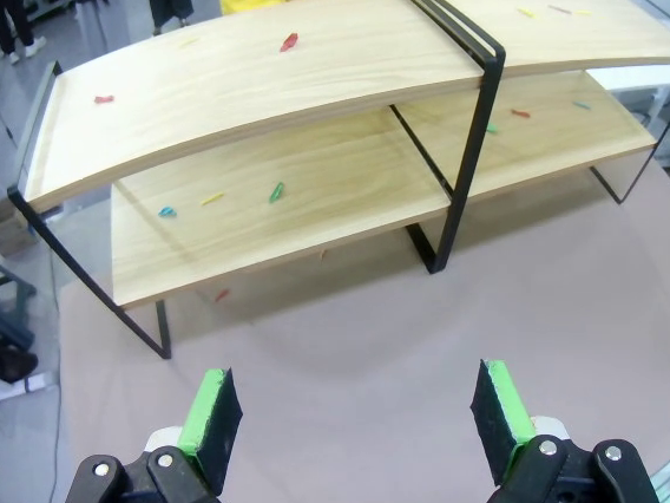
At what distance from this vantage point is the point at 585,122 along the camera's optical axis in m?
0.56

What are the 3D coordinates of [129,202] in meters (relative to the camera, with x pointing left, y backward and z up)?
(0.267, -0.510, 0.064)

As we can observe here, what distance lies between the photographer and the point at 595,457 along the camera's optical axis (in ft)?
0.26

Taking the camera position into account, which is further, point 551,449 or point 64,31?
point 64,31

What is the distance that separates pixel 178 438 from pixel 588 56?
472 millimetres

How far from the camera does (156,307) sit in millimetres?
604

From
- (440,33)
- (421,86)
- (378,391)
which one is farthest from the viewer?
(378,391)

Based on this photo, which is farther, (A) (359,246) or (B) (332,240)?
(A) (359,246)

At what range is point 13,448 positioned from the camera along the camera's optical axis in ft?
3.93

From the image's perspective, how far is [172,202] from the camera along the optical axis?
1.658 feet

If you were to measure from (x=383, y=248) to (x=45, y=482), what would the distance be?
4.895ft

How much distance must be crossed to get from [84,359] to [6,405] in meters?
1.28

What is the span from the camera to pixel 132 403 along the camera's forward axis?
527 millimetres

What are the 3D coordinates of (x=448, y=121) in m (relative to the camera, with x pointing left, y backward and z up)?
(-0.157, -0.564, 0.182)

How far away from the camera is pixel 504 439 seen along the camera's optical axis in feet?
0.32

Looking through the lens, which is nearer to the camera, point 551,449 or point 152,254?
point 551,449

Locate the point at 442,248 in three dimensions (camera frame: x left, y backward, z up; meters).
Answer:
(-0.143, -0.555, 0.004)

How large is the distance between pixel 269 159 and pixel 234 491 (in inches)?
16.66

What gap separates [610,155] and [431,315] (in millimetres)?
358

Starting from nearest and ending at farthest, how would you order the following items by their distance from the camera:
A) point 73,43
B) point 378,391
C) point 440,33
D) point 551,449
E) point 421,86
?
point 551,449 → point 421,86 → point 440,33 → point 378,391 → point 73,43

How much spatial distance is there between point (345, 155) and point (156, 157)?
0.941 ft

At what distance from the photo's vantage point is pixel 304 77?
0.33 m

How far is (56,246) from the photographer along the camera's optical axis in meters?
0.32
